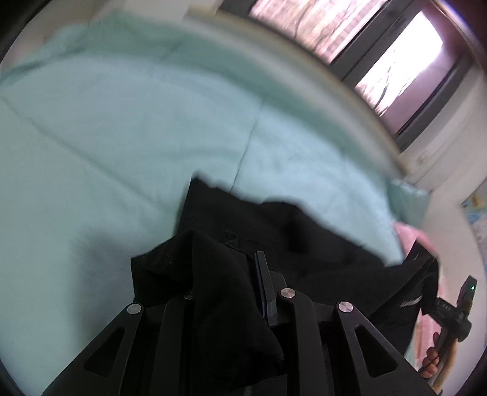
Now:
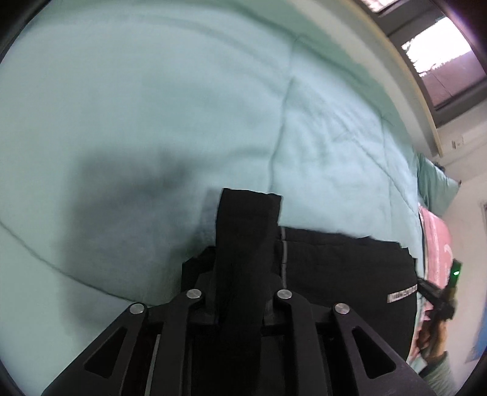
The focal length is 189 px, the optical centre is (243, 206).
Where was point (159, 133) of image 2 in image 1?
[182, 131]
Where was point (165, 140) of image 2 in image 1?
[185, 134]
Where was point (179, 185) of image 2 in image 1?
[190, 153]
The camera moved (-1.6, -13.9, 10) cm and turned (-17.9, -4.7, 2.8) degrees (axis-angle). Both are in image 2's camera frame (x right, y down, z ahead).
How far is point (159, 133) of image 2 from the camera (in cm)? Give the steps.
Match in image 1: (182, 131)
Lens distortion: too large to triangulate
Depth by eye: about 13.5 cm
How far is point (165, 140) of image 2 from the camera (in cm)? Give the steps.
Match in image 1: (185, 134)
Lens distortion: too large to triangulate
Depth by eye: about 13.7 cm
